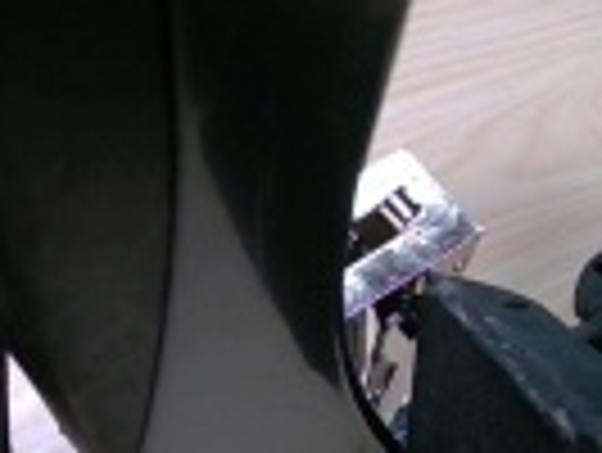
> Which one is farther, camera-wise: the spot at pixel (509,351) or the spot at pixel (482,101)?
The spot at pixel (482,101).
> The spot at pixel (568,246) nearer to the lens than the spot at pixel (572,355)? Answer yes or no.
No.
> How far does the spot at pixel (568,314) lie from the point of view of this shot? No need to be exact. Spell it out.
Thirty-four centimetres.
